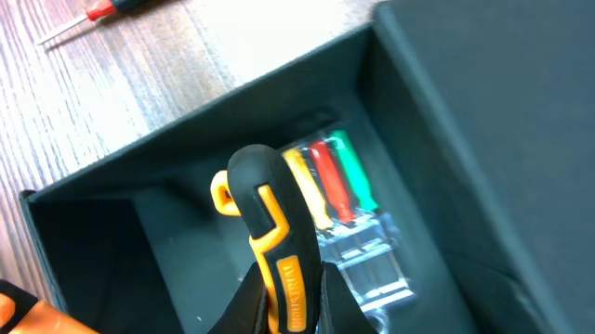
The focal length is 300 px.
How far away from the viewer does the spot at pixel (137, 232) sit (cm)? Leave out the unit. 19.9
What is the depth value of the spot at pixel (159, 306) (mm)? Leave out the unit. 187
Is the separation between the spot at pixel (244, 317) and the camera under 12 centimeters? yes
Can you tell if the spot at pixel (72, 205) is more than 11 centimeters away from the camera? yes
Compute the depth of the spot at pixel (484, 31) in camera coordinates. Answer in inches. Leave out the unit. 5.5
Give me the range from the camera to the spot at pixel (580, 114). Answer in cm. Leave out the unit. 14.7
